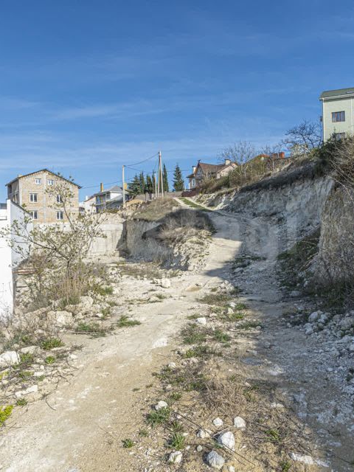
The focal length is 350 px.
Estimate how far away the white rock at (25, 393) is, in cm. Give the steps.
Opposite edges: (15, 398), (38, 388)
Real size ≈ 35.6 cm
Size in the image = √((38 − 15)² + (398 − 388)²) = 25 px
Distance from the camera = focal length × real size / size in the image = 350 × 35.6 / 25 = 498.4 cm
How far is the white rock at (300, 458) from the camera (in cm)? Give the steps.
Opposite edges: (290, 457), (314, 461)
Real size ≈ 24.6 cm
Size in the image = √((314 − 290)² + (461 − 457)²) = 24 px
Distance from the camera = focal length × real size / size in the image = 350 × 24.6 / 24 = 358.8 cm
